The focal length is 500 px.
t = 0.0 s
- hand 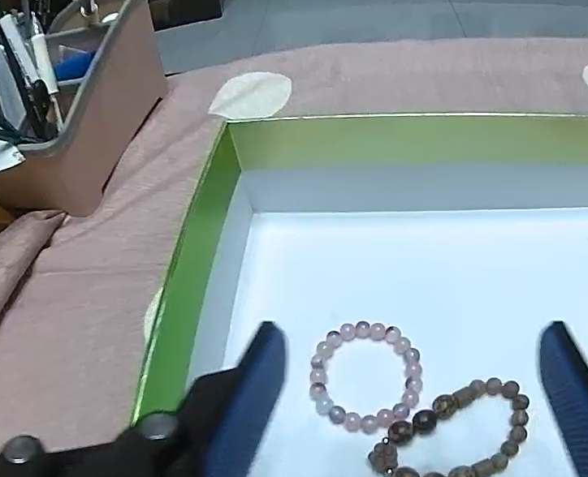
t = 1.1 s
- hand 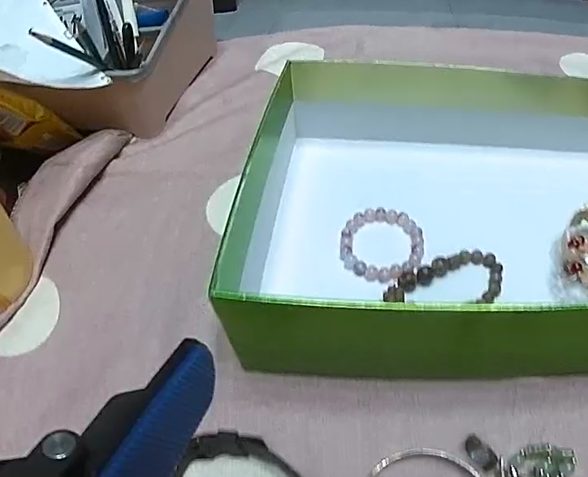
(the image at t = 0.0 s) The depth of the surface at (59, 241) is 0.33 m.
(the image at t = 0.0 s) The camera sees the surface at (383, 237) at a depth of 0.28 m.
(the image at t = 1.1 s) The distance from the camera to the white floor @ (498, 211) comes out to 0.32 m.
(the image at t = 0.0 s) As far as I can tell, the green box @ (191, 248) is 0.22 m from the camera.
